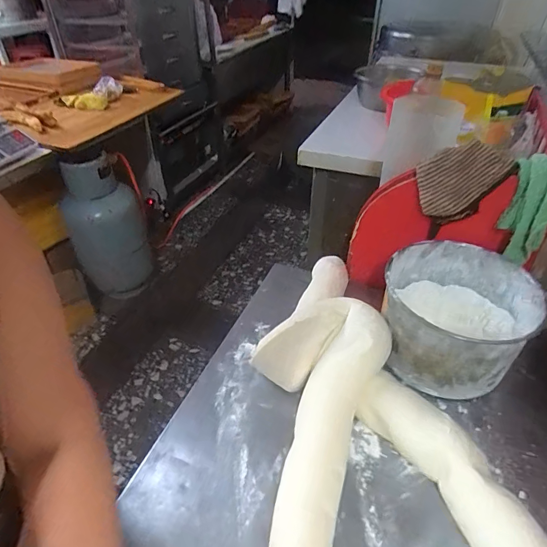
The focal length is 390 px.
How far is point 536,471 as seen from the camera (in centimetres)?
50.4

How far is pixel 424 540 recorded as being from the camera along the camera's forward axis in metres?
0.448

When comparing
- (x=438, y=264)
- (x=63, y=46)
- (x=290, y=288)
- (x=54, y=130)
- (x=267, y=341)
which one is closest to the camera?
(x=267, y=341)

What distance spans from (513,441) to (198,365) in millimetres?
1268

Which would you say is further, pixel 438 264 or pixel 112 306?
pixel 112 306

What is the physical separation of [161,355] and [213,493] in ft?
4.044

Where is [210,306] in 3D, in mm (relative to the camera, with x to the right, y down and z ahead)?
(-307, 161, 1907)

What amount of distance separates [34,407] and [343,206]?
4.068ft

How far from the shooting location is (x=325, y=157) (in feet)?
4.023

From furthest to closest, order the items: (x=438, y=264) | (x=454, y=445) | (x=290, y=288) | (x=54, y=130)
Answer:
(x=54, y=130) > (x=290, y=288) > (x=438, y=264) > (x=454, y=445)

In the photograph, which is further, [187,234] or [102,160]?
[187,234]

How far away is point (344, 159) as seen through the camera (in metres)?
1.200

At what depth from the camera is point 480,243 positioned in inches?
24.82

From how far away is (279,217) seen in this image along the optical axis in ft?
8.258

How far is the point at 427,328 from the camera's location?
51.2cm

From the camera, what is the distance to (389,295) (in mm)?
556

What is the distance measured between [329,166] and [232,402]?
87.3 cm

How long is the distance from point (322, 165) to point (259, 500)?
998 mm

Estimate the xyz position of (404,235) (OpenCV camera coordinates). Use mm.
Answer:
(227, -66, 680)

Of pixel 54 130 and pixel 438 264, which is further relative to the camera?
pixel 54 130

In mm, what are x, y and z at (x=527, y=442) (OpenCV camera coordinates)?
(345, 229, 532)

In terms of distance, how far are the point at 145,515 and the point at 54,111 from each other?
189.9 centimetres

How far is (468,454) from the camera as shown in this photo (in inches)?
18.33
